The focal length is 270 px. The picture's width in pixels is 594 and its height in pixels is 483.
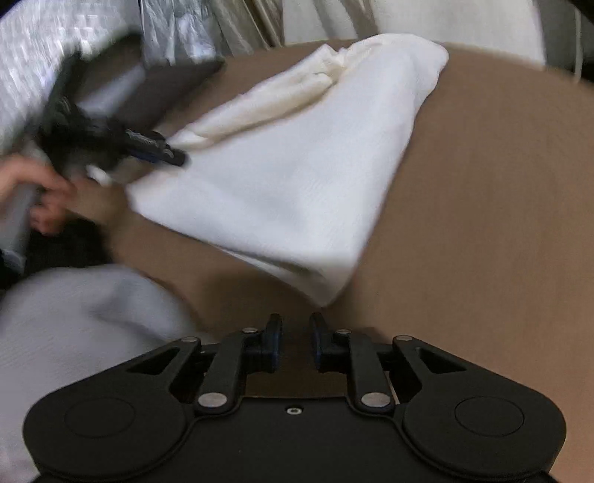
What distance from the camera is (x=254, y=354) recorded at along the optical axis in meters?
0.093

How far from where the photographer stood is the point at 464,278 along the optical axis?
0.166 metres

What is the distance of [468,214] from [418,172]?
65mm

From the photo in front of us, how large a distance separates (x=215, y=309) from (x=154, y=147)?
162 millimetres

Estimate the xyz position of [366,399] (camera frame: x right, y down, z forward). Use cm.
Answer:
(1.8, 3.3, 5.5)

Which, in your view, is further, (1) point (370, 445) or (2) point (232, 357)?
(2) point (232, 357)

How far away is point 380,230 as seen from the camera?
212 mm

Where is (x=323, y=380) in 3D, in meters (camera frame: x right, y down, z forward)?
(0.021, 0.079, 0.160)

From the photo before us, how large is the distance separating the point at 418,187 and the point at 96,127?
29.1 cm

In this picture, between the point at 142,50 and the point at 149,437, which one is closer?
the point at 149,437

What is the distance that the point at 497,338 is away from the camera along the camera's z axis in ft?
0.436

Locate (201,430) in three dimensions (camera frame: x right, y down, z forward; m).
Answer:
(-0.018, 0.035, 0.044)

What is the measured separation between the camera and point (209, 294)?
22.9cm

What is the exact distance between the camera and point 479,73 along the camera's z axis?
0.894 ft

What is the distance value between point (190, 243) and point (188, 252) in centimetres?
1.1

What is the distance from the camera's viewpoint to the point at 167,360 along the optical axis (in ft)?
0.262

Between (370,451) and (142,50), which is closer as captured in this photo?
(370,451)

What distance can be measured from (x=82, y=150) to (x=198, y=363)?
0.224 metres

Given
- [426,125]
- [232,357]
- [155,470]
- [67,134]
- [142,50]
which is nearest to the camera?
[155,470]

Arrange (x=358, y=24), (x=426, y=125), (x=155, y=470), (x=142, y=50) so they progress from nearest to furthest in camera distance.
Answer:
1. (x=155, y=470)
2. (x=426, y=125)
3. (x=358, y=24)
4. (x=142, y=50)

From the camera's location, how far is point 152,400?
0.164ft

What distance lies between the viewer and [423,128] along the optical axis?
0.849 ft

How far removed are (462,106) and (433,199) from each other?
16.9cm
